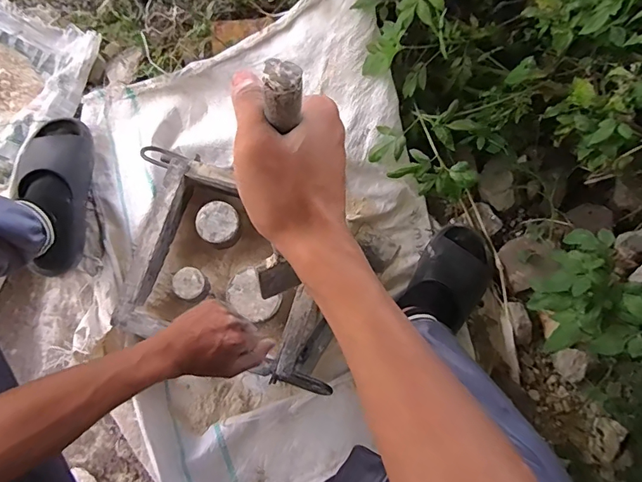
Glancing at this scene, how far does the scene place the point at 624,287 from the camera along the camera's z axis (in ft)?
1.611

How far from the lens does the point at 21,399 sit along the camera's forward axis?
0.320 meters

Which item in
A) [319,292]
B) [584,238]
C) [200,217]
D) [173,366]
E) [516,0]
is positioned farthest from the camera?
[516,0]

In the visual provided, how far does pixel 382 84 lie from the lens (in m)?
0.622

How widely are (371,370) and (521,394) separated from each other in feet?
1.836

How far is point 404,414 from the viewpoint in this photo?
212 mm

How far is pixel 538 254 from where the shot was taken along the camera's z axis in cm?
67.9

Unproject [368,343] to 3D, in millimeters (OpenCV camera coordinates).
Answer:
(23, 50, 222)

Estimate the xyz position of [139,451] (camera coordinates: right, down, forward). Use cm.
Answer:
(-26.3, 30.4, 63.7)

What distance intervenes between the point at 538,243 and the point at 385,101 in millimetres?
311

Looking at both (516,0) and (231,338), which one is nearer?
(231,338)

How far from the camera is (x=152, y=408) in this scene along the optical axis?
0.626 m

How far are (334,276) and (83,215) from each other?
2.046 feet

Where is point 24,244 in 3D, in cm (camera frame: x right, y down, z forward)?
(-35.3, 0.4, 51.7)

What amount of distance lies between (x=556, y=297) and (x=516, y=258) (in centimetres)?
18.4

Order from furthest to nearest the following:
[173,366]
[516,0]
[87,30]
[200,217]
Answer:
[87,30], [516,0], [200,217], [173,366]

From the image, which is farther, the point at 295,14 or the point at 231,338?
the point at 295,14

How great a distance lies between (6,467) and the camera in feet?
0.949

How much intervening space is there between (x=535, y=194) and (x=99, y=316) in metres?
0.693

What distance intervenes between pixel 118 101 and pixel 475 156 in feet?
1.973

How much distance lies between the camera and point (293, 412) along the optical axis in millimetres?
675

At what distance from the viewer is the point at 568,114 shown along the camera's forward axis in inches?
23.39

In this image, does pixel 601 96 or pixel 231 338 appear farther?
pixel 601 96
